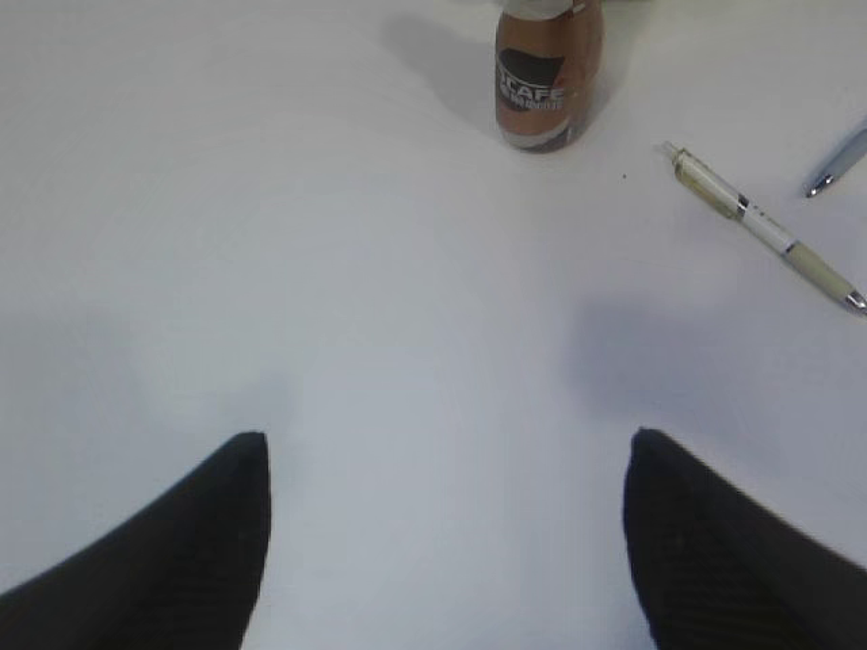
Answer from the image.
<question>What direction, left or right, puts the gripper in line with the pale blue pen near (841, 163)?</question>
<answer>Should be right.</answer>
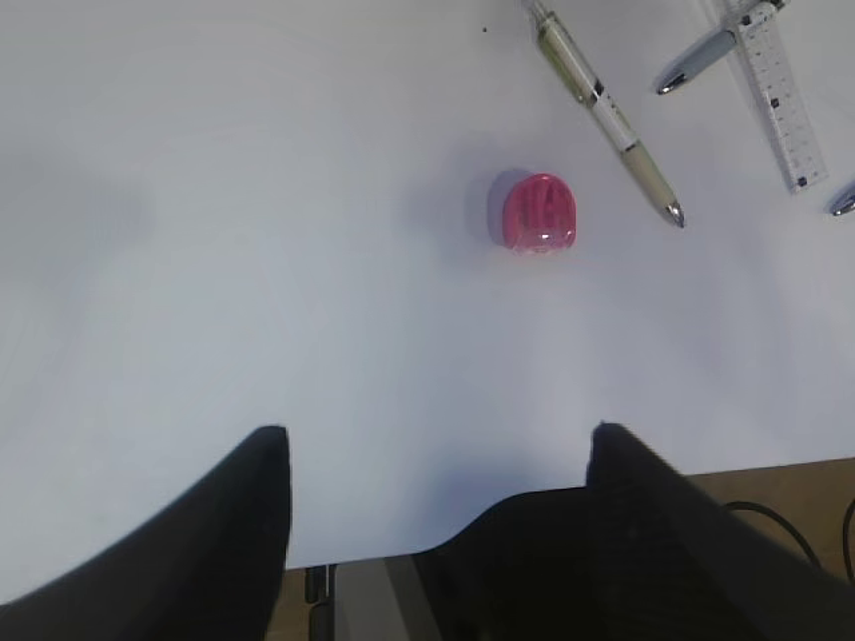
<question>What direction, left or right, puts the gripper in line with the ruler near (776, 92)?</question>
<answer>Should be right.</answer>
